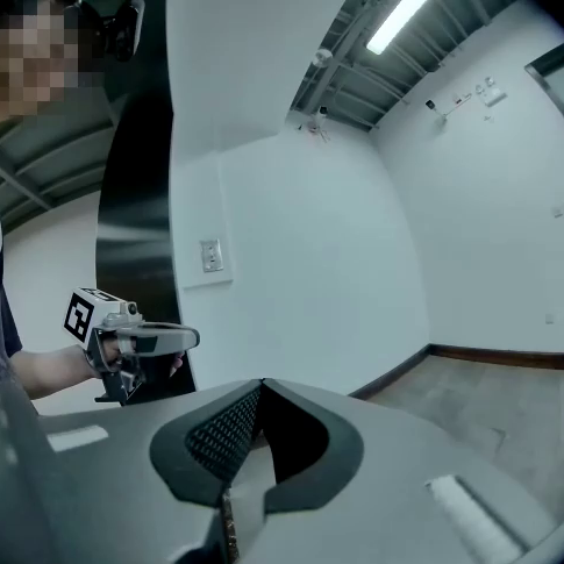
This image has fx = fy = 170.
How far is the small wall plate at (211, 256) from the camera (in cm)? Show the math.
Actual size ≈ 22.2 cm
Edges: (210, 239), (213, 271)
Size in pixels = √((213 - 210)² + (271 - 239)²) = 32 px
Depth = focal length × actual size / size in pixels = 170 × 22.2 / 32 = 117.9 cm
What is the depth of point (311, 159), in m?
1.481
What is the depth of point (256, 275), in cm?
122.4
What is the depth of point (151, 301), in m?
0.756
